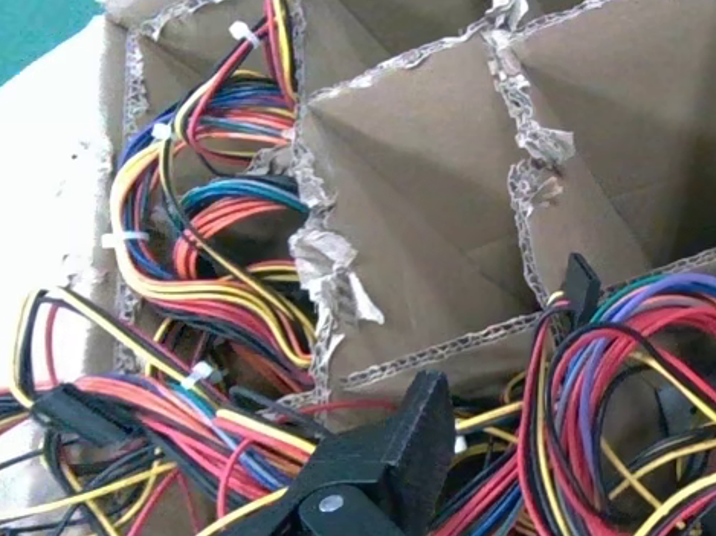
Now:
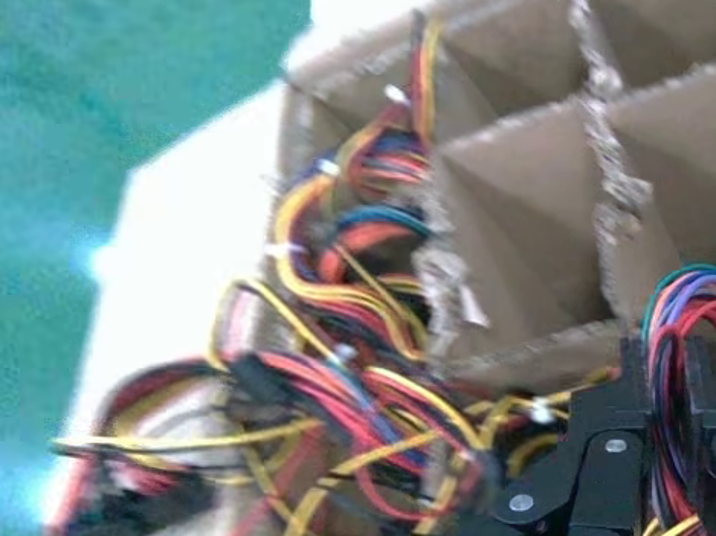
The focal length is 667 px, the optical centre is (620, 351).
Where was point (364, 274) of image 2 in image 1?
[226, 264]
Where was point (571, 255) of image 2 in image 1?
[489, 219]
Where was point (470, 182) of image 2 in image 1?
[352, 139]
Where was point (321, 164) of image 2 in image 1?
[158, 128]
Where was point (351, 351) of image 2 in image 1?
[213, 371]
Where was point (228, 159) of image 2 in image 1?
[40, 122]
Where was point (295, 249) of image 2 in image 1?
[136, 238]
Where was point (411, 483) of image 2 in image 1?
hidden
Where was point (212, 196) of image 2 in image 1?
[25, 170]
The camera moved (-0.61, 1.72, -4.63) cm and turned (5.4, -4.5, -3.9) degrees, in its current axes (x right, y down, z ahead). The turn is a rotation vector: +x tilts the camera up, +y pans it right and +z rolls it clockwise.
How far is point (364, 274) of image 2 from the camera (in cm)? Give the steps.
In image 1: (226, 264)
Lens distortion: small
With the camera's turn undone = (226, 264) rotated by (-5.4, 4.5, 3.9) degrees = (301, 306)
Parallax in x = 301 - 364 = -63 px
Pixels from centre = 301 - 620 = -319 px
Depth = (focal length * move right - pixels from centre * move ahead) / parallax = (667 * (-0.61) - (-319) * (-4.63)) / (-63) = (-406.87 - 1476.97) / (-63) = -1883.84 / (-63) = 29.9 cm
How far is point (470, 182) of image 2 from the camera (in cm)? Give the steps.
In image 1: (352, 139)
Lens distortion: small
With the camera's turn undone = (352, 139) rotated by (-5.4, 4.5, 3.9) degrees = (429, 196)
Parallax in x = 429 - 470 = -41 px
Pixels from centre = 429 - 620 = -191 px
Depth = (focal length * move right - pixels from centre * move ahead) / parallax = (667 * (-0.61) - (-191) * (-4.63)) / (-41) = (-406.87 - 884.33) / (-41) = -1291.2 / (-41) = 31.5 cm
